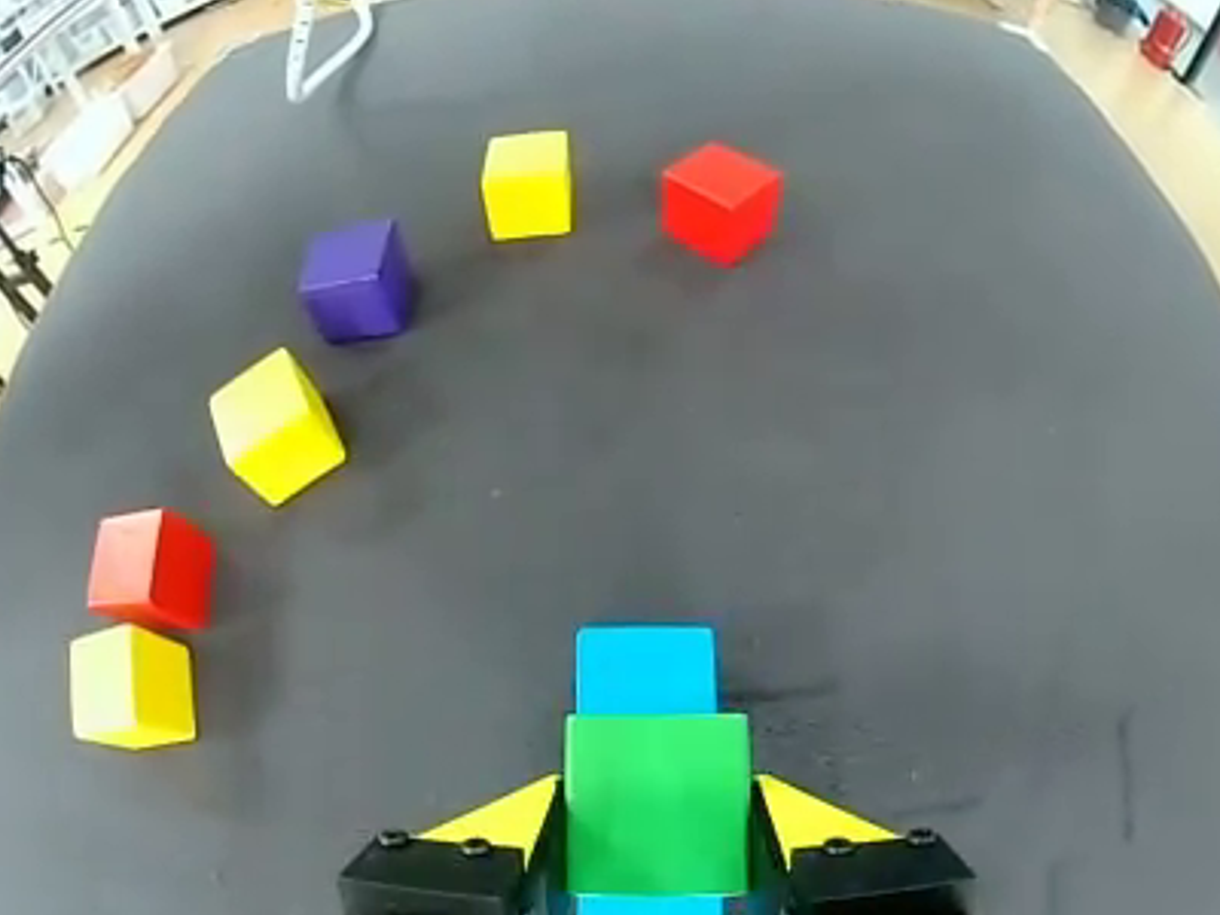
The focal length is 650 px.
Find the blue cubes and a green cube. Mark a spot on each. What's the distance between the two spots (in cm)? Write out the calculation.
Blue cubes: at (645, 666), depth ≈ 13.7 cm
Green cube: at (657, 797), depth ≈ 9.5 cm
Gap in the image plane ≈ 1.4 cm
Depth gap = 13.7 − 9.5 = 4.2 cm
Straight-line distance = √(gap in the image plane² + depth gap²) = √(1.4² + 4.2²) = 4.4 cm
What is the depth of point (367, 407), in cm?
19.0
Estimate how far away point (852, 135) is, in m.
0.26
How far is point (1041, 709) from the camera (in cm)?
16.7
